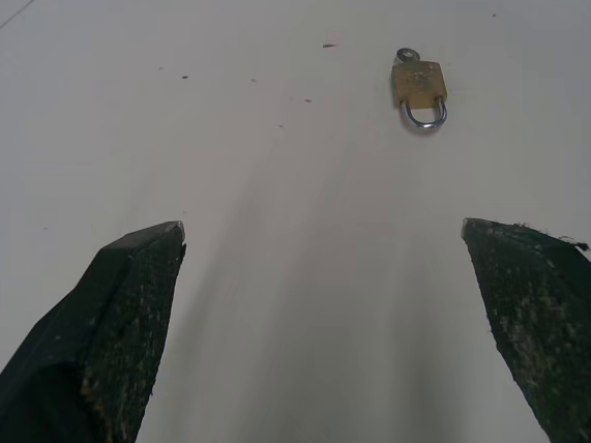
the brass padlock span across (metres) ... 0.023
